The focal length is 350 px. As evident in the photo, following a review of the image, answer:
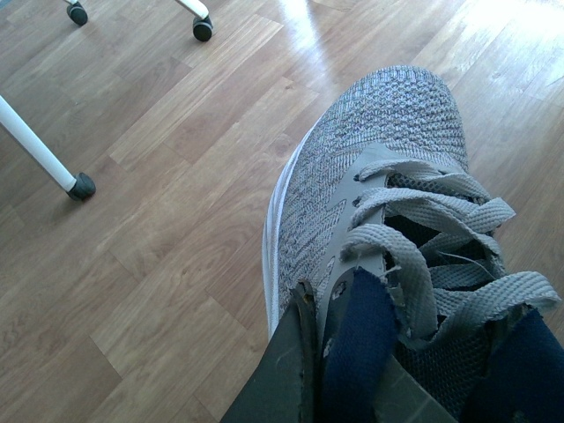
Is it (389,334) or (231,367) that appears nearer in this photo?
(389,334)

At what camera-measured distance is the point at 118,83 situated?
96.6 centimetres

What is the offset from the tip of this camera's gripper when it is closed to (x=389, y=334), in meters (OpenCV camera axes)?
(0.017, 0.007, -0.018)

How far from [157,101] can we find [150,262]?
1.449 ft

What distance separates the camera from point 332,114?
0.570 feet

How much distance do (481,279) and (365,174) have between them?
0.163 ft

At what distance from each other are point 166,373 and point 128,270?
0.217 m

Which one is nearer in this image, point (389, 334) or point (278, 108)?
point (389, 334)

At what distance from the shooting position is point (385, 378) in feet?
0.203

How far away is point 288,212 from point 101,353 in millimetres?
621

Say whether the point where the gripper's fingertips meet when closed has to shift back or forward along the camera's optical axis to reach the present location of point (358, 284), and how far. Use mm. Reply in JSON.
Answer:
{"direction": "back", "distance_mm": 22}

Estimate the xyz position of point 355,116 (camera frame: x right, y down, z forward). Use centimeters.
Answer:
(3.4, -4.5, 16.0)

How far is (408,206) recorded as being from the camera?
102 millimetres

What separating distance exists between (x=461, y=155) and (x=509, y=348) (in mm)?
100

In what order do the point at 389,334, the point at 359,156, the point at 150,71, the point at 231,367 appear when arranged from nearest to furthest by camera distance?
the point at 389,334 → the point at 359,156 → the point at 231,367 → the point at 150,71

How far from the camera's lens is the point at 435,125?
0.151 metres

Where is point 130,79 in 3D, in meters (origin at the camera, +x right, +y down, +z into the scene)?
(-0.416, -0.376, 0.963)

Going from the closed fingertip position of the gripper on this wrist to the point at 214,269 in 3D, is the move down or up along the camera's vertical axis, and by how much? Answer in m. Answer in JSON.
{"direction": "down", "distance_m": 0.076}

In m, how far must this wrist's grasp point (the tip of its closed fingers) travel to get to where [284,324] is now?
0.027

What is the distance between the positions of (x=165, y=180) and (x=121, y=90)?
1.202 feet

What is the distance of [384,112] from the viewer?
0.513 feet

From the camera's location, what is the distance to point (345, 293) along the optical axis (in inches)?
3.14

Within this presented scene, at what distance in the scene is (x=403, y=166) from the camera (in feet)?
0.393

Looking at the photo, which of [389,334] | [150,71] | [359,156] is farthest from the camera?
[150,71]

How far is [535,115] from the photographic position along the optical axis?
2.132 feet

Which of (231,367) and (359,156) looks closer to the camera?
(359,156)

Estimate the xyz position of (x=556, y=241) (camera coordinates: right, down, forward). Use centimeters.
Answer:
(42.3, 4.0, 53.5)
